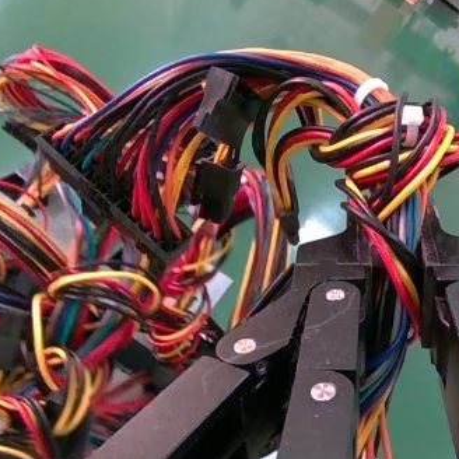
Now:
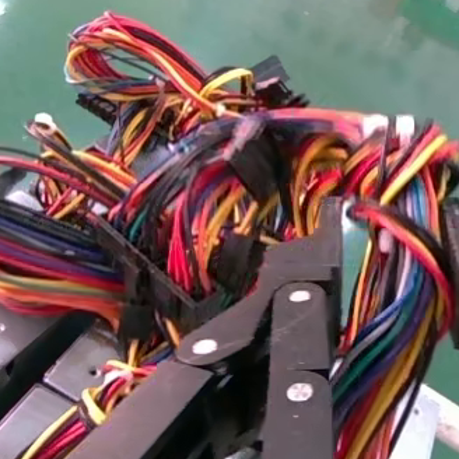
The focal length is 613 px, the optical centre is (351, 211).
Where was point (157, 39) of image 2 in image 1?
[82, 75]
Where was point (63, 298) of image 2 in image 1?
out of view
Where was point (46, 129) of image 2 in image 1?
out of view
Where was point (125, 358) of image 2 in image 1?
out of view
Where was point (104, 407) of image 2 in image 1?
out of view
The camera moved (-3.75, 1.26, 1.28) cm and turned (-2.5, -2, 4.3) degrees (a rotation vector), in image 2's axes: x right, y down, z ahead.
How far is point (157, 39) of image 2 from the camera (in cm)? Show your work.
Same point in image 1: (82, 75)
Lens distortion: small
Without the rotation = (82, 75) rotated by (2.5, 2, -4.3) degrees = (94, 69)
Shift in x = 94 - 157 = -63 px
Pixels from centre = 94 - 351 = -257 px
Depth = (focal length * move right - pixels from centre * move ahead) / shift = (613 * (-3.75) - (-257) * 1.28) / (-63) = (-2298.75 - (-328.96)) / (-63) = -1969.79 / (-63) = 31.3 cm
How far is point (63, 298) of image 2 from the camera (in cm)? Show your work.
Same point in image 1: out of view, so can't triangulate
Estimated depth ≈ 20.0 cm
